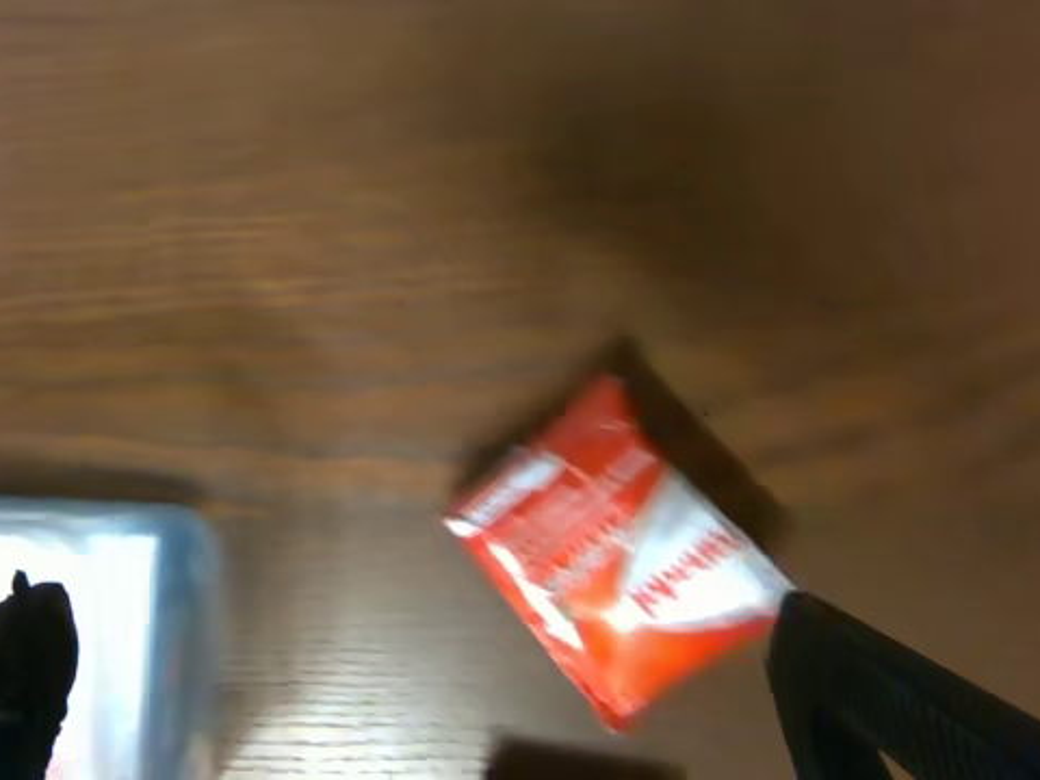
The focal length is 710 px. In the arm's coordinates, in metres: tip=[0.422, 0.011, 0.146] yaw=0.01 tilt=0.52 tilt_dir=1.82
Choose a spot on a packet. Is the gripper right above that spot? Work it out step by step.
Packet: pixel (640, 586)
Where the gripper would land: (475, 532)
Offset right in the image: about 0.049 m
Offset up in the image: about -0.014 m
Image right, in the arm's axes = (cos(yaw), sin(yaw)) = (cos(0.01), sin(0.01)) = (1.000, 0.010)
Image up, in the arm's axes = (-sin(yaw), cos(yaw)) = (-0.010, 1.000)
Move = offset right * image right + offset up * image up = 0.049 * (1.000, 0.010) + (-0.014) * (-0.010, 1.000) = (0.049, -0.014) m
Goal = tip + move = (0.422, 0.011) + (0.049, -0.014) = (0.471, -0.003) m
Length of the move = sqrt(0.049^2 + (-0.014)^2) = 0.051 m
Lined up (within 0.02 m)? 0.051 >= 0.02, so no
